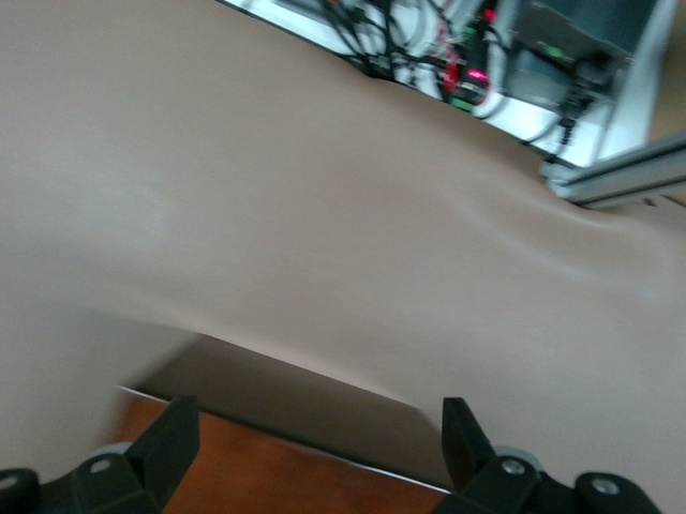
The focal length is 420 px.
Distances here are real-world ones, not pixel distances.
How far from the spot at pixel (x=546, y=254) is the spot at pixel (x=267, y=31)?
Looks like 41.9cm.
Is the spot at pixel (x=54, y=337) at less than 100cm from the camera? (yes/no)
Yes.
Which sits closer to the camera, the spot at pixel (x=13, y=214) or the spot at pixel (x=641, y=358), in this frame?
the spot at pixel (x=13, y=214)
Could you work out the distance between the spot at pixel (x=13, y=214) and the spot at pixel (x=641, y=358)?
They're about 74.2cm apart.
